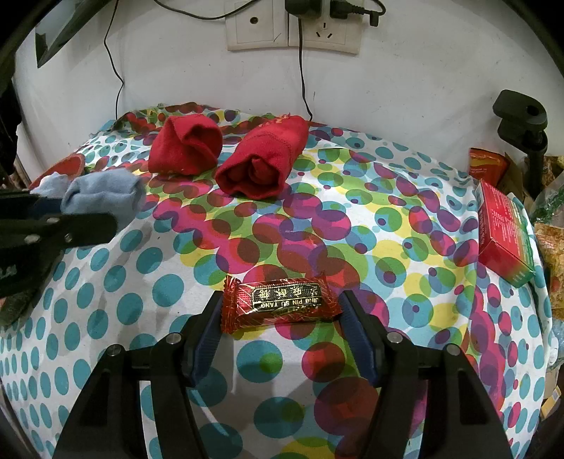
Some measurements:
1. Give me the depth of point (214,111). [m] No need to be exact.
0.28 m.
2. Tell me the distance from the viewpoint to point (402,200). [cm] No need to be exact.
18 cm.
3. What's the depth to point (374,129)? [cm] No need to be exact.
24 cm.
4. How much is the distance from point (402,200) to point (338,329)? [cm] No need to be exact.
13 cm.
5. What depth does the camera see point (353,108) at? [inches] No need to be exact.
9 in.
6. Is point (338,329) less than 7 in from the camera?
Yes.
